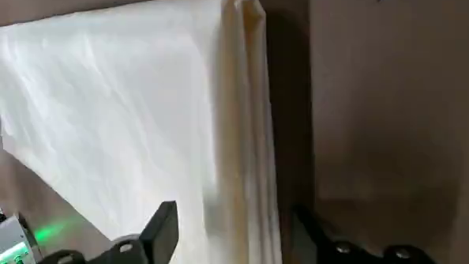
**Please estimate the fingertips' distance from the fabric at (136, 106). [centimeters] No need to be exact. Digits only.**
9

